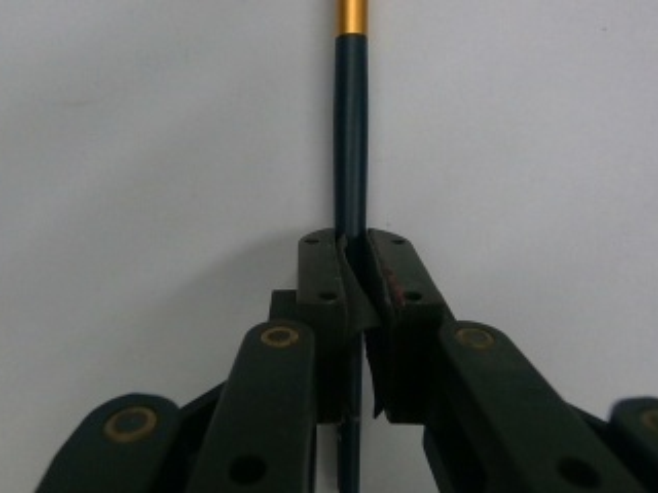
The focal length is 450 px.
Guess how far the surface at column 595, row 401 is from the lens.
Answer:
12.2 cm
Could you tell me how far apart the surface at column 436, row 27 and the surface at column 35, row 321 really are?
Answer:
12.4 cm
depth from camera for the surface at column 268, row 259
Answer:
11.0 cm
what is distance of the surface at column 35, row 321 to the camera
Answer:
10.3 cm
